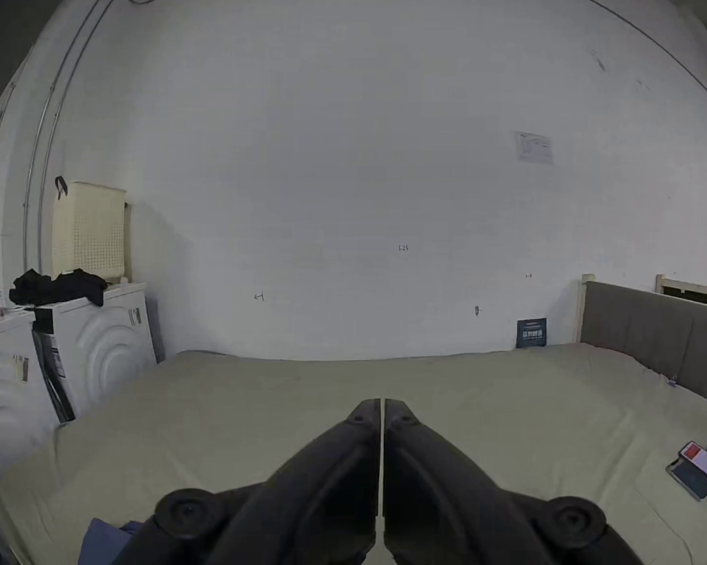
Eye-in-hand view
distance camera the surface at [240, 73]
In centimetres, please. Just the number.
108.3

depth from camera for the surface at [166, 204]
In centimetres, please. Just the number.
117.9

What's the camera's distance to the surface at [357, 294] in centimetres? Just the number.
116.9

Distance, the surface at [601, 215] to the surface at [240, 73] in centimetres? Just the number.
205.7

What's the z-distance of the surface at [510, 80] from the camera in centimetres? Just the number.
100.7

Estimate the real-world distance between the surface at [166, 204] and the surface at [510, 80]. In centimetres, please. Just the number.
186.7

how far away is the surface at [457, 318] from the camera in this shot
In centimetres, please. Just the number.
115.6

